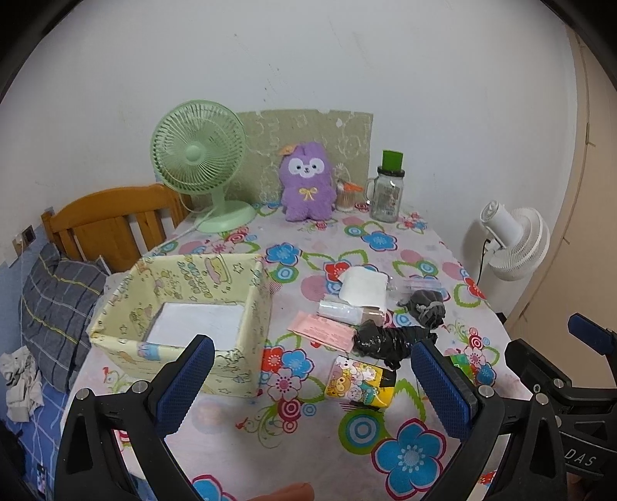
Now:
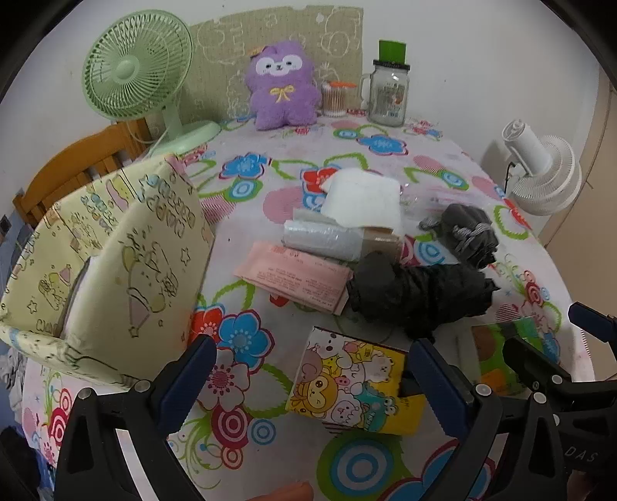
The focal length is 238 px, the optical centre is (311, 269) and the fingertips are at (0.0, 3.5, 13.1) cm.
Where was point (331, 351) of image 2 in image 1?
[346, 366]
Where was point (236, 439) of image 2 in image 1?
[293, 416]
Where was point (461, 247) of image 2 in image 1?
[421, 316]
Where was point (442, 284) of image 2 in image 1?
[404, 336]
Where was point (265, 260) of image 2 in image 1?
[307, 322]
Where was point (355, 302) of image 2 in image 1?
[358, 345]
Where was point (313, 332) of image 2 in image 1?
[338, 357]
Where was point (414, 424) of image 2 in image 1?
[388, 401]
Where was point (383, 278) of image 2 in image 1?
[372, 333]
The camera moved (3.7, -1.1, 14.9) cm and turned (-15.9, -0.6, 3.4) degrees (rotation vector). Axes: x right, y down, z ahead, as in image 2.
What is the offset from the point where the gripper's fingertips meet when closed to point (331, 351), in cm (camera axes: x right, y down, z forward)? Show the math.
In image 1: (346, 366)
Lens distortion: too large to triangulate
Depth by eye ≈ 12.6 cm
Right of the camera ≈ 1.1 cm
Down from the camera ≈ 4.5 cm
Offset = (right, down, depth) − fingertips = (1.1, 4.5, 12.6) − (0.0, 3.5, 13.1) = (1.1, 1.0, -0.5) cm
Between the fingers? yes
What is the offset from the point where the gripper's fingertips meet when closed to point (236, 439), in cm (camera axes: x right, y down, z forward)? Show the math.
In image 1: (293, 416)
Lens distortion: too large to triangulate
Depth by eye ≈ 11.5 cm
Right of the camera ≈ -4.7 cm
Down from the camera ≈ 10.6 cm
Offset = (right, down, depth) − fingertips = (-4.7, 10.6, 11.5) − (0.0, 3.5, 13.1) = (-4.7, 7.1, -1.6) cm
Between the fingers? no
